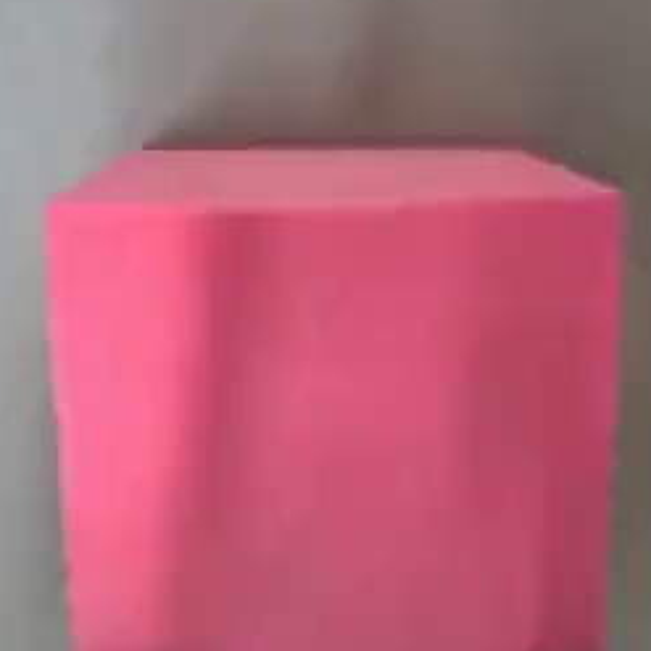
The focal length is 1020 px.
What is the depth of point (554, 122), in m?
0.168
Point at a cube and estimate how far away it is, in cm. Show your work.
Location: (333, 362)
Edges: (59, 429), (614, 416)
Size in pixels = sqrt((614 - 59)**2 + (429 - 416)**2) = 555 px
True size ~ 5.7 cm
Depth = focal length * true size / size in pixels = 1020 * 5.7 / 555 = 10.5 cm
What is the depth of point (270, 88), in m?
0.161
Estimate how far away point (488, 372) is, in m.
0.105
